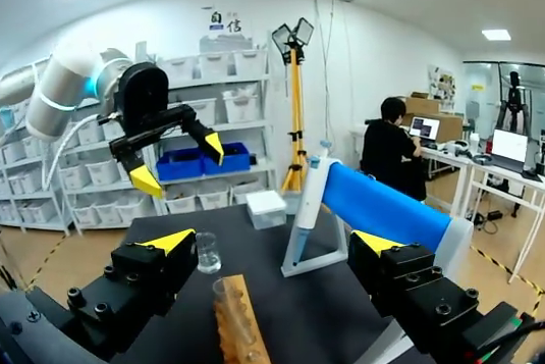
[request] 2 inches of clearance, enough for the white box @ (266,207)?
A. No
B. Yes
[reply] A
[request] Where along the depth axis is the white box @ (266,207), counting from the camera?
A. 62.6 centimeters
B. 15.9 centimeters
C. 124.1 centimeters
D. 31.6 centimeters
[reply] A
